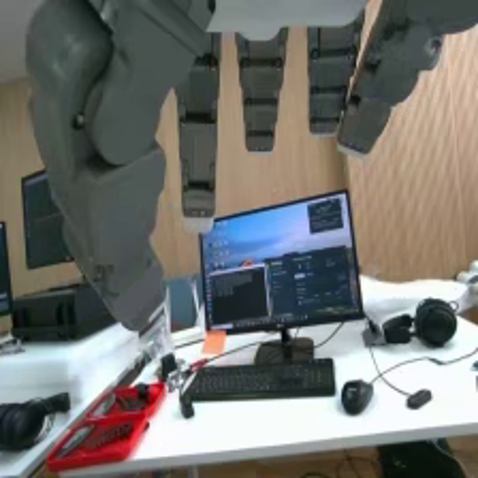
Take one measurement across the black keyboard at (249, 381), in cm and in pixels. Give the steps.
Actual size ≈ 43.7 cm
Edge pixels: (190, 384), (333, 377)
Apparent size = √((333 - 190)² + (384 - 377)²) = 143 px
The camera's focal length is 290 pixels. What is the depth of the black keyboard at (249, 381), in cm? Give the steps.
Depth = focal length · actual size / apparent size = 290 · 43.7 / 143 = 88.6 cm
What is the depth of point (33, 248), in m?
1.328
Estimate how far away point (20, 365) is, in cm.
100.3
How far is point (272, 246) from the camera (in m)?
1.042
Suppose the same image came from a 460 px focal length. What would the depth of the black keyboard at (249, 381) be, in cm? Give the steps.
Depth = focal length · actual size / apparent size = 460 · 43.7 / 143 = 140.6 cm
